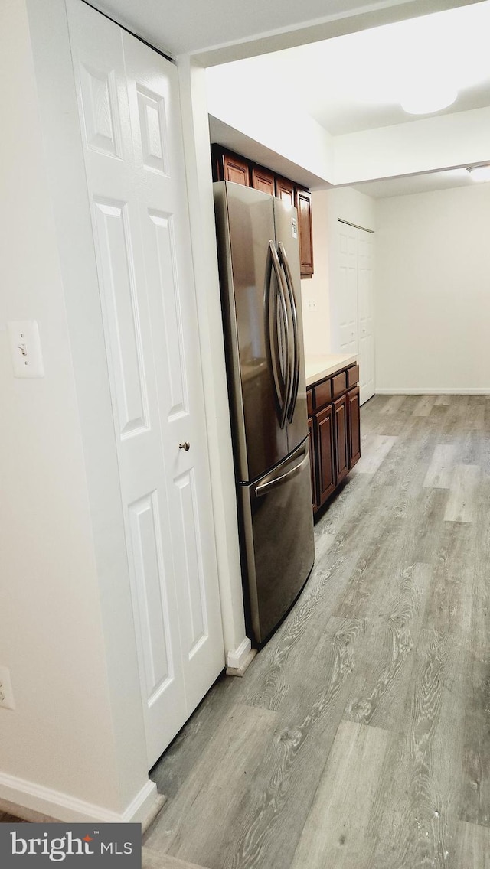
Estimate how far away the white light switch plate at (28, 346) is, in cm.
135.9
